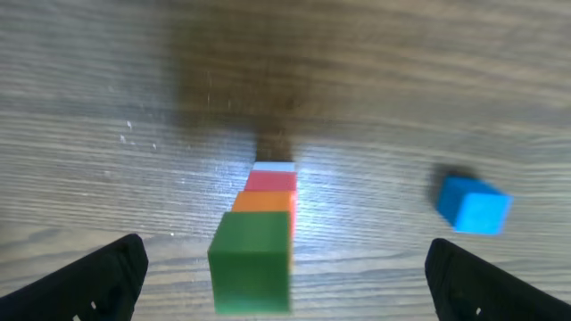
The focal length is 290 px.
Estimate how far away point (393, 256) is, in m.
0.21
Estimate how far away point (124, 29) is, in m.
0.17
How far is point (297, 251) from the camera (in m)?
0.21
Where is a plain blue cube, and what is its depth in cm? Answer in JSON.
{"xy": [473, 205], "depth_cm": 17.0}
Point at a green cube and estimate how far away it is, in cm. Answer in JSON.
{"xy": [248, 251], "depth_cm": 9.1}
